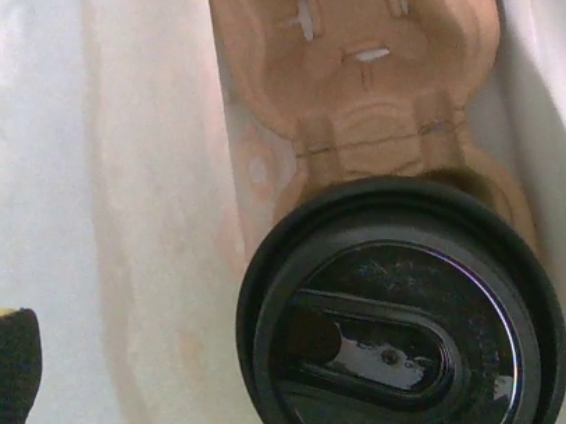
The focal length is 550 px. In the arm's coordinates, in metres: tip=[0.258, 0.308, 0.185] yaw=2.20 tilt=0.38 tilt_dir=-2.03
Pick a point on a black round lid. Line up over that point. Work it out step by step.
Black round lid: at (402, 325)
Going straight down, the gripper lands at: (332, 247)
Gap right in the picture: about 0.018 m
Gap up in the picture: about -0.019 m
Picture right, in the arm's axes = (cos(yaw), sin(yaw)) = (cos(2.20), sin(2.20)) = (-0.589, 0.808)
Picture up, in the arm's axes = (-sin(yaw), cos(yaw)) = (-0.808, -0.589)
Move = gap right * picture right + gap up * picture up = 0.018 * (-0.589, 0.808) + (-0.019) * (-0.808, -0.589) = (0.005, 0.026) m
New position = tip + move = (0.258, 0.308) + (0.005, 0.026) = (0.263, 0.334) m
Distance to move = sqrt(0.005^2 + 0.026^2) = 0.026 m
Lined up before the move (within 0.02 m)? 0.026 >= 0.02, so no
